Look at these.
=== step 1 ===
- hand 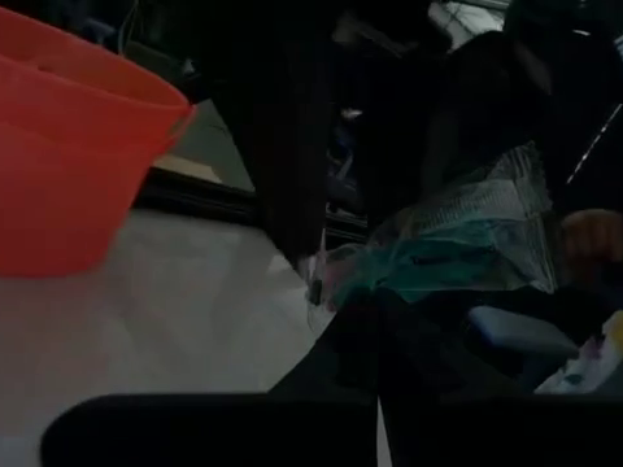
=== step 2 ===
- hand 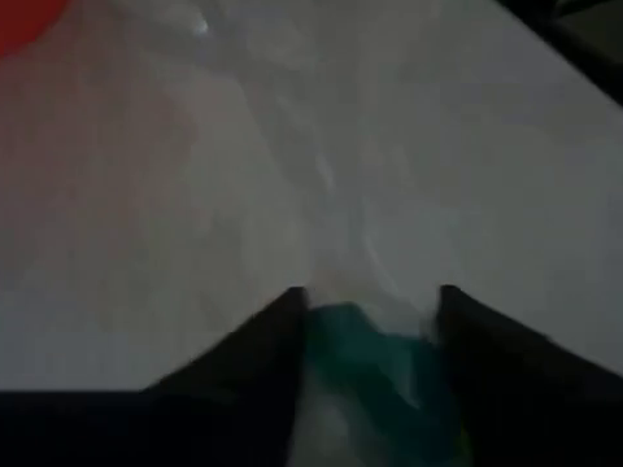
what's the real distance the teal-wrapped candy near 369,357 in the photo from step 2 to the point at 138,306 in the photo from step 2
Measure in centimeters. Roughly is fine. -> 7 cm
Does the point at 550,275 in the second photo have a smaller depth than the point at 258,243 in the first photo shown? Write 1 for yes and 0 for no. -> 1
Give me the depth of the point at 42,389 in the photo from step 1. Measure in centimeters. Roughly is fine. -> 19 cm
